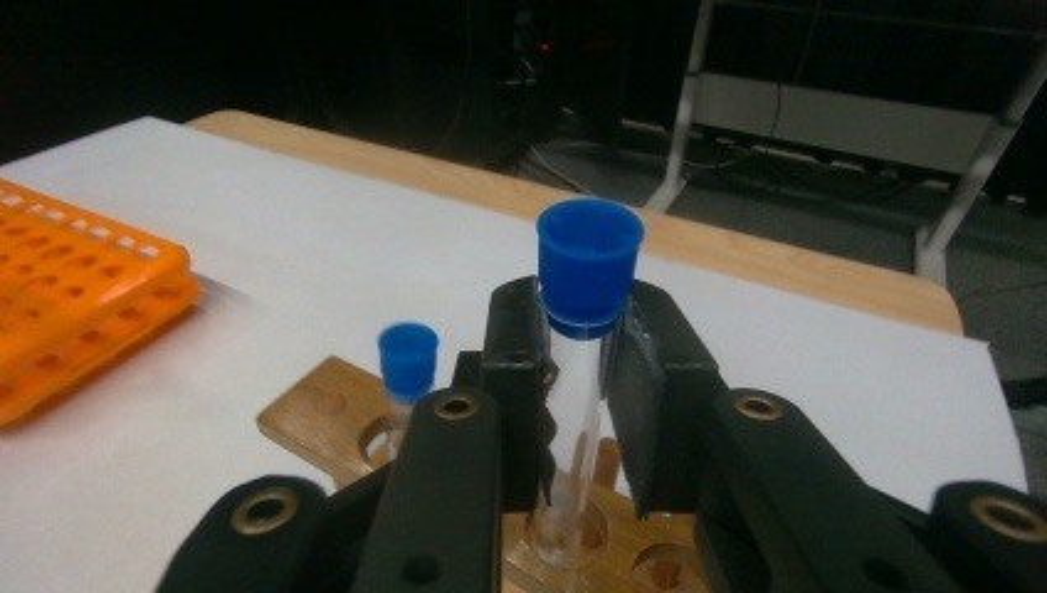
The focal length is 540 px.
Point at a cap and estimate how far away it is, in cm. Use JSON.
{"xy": [408, 339], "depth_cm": 14.7}
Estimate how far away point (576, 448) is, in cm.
9.3
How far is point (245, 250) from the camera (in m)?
0.400
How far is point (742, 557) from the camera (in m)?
0.068
